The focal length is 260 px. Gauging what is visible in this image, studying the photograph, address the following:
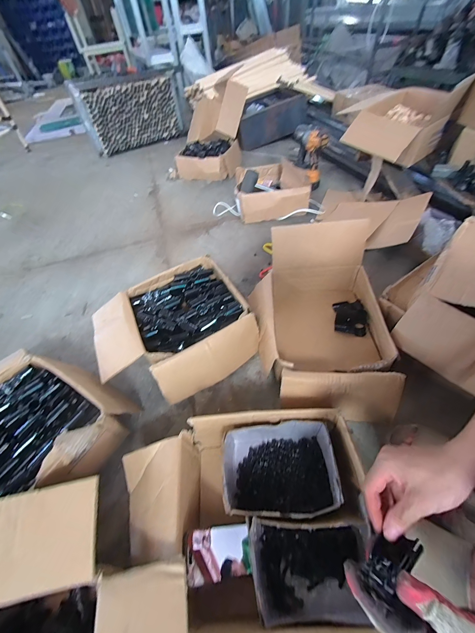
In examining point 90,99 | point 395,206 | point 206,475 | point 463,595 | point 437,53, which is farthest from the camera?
point 90,99

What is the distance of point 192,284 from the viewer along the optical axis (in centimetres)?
86.4

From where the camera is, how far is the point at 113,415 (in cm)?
59.2

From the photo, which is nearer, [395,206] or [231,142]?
[395,206]

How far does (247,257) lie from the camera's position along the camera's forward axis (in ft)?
3.582

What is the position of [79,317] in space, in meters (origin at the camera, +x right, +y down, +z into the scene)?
(-0.580, 0.003, 0.958)

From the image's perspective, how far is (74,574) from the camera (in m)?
0.397

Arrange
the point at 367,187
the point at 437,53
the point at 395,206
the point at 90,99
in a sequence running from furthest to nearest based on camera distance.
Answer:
the point at 90,99 > the point at 437,53 > the point at 367,187 > the point at 395,206

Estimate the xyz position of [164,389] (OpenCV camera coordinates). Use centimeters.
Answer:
(-18.4, 18.4, 65.5)

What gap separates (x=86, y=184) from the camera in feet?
6.234

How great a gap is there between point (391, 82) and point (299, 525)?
2.666 meters

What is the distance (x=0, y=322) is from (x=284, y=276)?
105.4 cm

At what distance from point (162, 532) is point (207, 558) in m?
0.090

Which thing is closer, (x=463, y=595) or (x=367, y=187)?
(x=463, y=595)

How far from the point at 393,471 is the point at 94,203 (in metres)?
1.954

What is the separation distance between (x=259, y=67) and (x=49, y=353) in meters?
2.548

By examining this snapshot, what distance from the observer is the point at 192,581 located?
1.326 feet

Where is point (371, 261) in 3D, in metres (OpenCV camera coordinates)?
(0.519, -0.213, 1.015)

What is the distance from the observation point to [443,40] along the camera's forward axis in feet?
4.838

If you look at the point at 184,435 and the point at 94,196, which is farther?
the point at 94,196

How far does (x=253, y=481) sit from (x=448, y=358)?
0.488 meters

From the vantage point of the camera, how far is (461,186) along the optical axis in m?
0.917

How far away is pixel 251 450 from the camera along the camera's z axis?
0.599 metres
